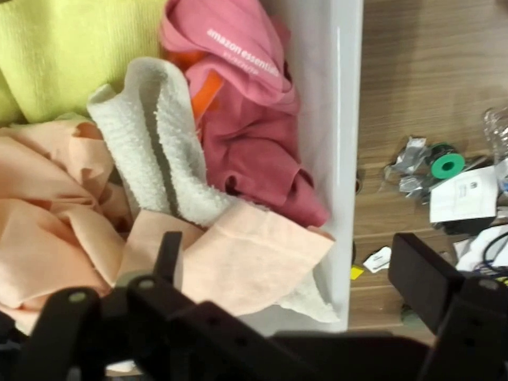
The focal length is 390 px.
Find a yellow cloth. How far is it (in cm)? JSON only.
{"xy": [66, 44], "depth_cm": 24.0}
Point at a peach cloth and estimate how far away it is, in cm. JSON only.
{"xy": [35, 216], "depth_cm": 25.5}
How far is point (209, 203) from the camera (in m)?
0.221
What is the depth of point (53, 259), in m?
0.243
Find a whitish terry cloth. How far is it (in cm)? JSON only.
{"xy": [143, 118], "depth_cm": 22.3}
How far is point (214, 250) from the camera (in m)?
0.221
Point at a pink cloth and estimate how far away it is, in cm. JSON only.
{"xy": [226, 28], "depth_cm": 21.2}
